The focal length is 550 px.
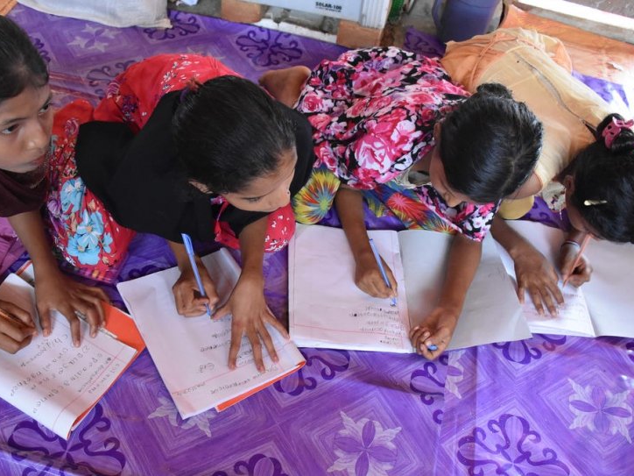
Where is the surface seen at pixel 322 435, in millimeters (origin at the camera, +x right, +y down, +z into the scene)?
(10, 363, 1018)

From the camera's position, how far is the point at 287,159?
2.72 feet

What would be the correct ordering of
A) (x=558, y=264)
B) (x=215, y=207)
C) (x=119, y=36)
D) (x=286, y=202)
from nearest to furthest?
(x=286, y=202)
(x=215, y=207)
(x=558, y=264)
(x=119, y=36)

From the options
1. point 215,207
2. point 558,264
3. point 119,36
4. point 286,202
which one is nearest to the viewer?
point 286,202

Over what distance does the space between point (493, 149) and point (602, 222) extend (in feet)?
1.08

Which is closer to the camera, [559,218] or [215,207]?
[215,207]

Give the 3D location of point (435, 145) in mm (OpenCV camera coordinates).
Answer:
(223, -174, 1060)

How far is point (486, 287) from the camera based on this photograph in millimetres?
1236

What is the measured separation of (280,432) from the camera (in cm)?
101

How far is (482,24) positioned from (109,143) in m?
1.34

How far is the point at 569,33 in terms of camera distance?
209 centimetres

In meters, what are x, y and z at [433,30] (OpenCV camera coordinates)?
(0.41, -0.74, 1.98)

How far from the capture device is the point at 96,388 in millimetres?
983

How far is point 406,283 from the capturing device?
1227mm

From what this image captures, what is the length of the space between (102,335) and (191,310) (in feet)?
0.59

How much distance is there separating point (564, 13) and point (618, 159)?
1292 millimetres

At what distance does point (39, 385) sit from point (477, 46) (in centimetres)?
132

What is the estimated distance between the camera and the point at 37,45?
62.6 inches

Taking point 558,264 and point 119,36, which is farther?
point 119,36

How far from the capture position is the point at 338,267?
123 centimetres

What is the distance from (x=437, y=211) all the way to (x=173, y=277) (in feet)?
1.94

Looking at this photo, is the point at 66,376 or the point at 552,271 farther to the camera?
the point at 552,271

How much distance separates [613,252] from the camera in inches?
55.0
